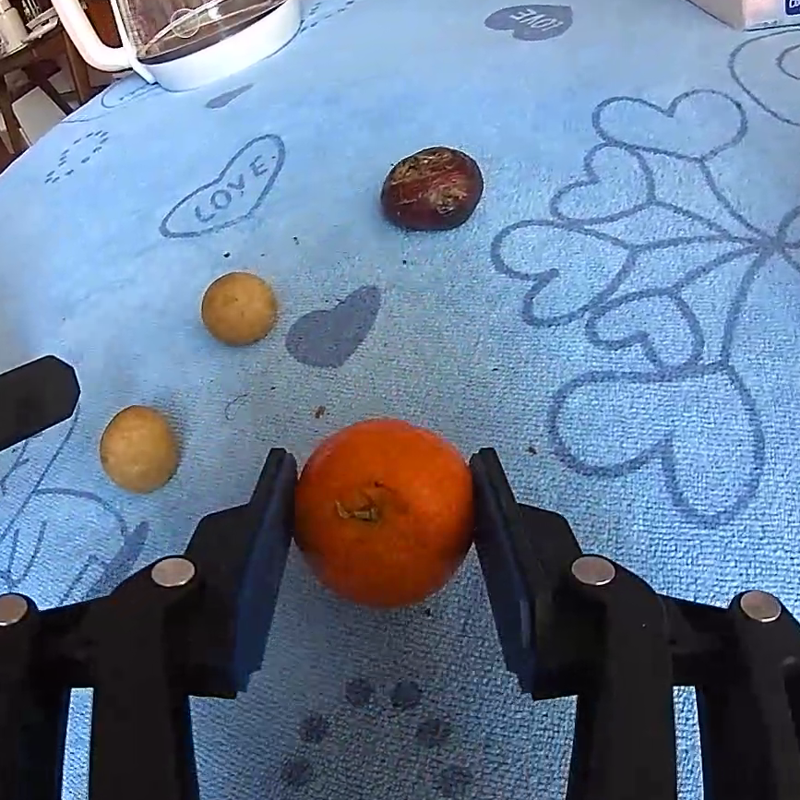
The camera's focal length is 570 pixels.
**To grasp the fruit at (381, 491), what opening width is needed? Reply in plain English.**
Edge to edge, the fruit at (381, 491) spans 3.5 centimeters.

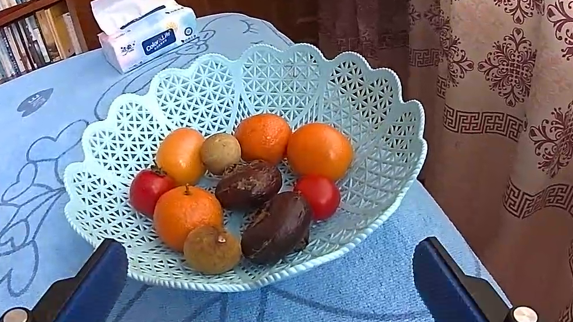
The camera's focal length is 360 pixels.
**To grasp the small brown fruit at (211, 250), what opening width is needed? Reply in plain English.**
Edge to edge, the small brown fruit at (211, 250) spans 2.8 centimeters.

